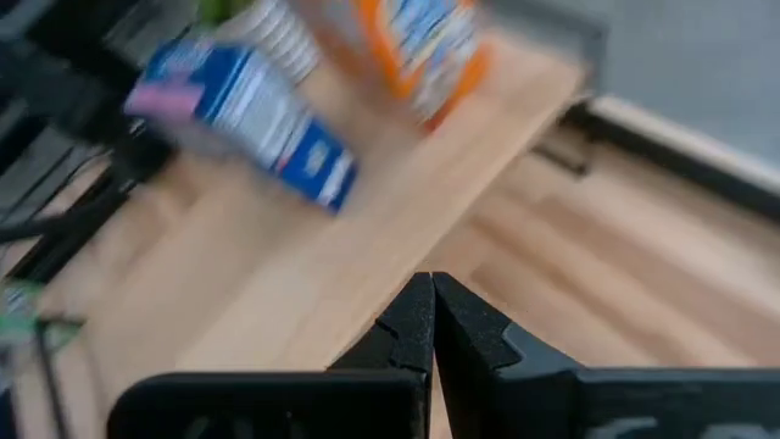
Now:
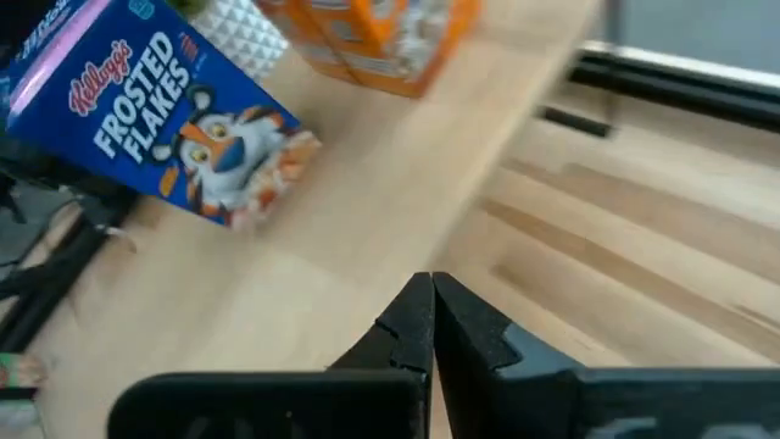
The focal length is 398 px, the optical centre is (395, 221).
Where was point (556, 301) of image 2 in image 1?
[518, 308]
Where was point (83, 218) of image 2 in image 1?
[108, 176]
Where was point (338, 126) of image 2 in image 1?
[359, 146]
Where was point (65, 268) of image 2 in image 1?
[89, 219]
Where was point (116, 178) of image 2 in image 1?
moved
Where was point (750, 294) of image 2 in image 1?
[668, 323]
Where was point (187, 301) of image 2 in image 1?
[220, 270]
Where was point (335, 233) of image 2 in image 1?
[348, 234]
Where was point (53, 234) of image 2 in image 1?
[76, 186]
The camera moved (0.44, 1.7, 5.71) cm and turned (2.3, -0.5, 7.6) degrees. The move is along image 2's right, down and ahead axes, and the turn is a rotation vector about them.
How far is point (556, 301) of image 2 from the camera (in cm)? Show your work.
Same point in image 1: (518, 308)
Lens distortion: small
Corrected for the turn = (518, 308) rotated by (-2.3, 0.5, -7.6) degrees = (535, 308)
Disparity in x = 535 - 556 = -21 px
Pixels from centre = 535 - 395 = 140 px
Depth = (focal length × move right - pixels from centre × move ahead) / disparity = (398 × 0.44 - 140 × 5.71) / (-21) = (175.12 - 799.4) / (-21) = -624.28 / (-21) = 29.7 cm
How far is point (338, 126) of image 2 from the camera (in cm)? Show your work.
Same point in image 1: (359, 146)
Lens distortion: small
Corrected for the turn = (359, 146) rotated by (-2.3, 0.5, -7.6) degrees = (354, 168)
Disparity in y = 168 - 126 = 42 px
Pixels from centre = 168 - 221 = -53 px
Depth = (focal length × move down - pixels from centre × move ahead) / disparity = (398 × 1.7 - (-53) × 5.71) / 42 = (676.6 - (-302.63)) / 42 = 979.23 / 42 = 23.3 cm
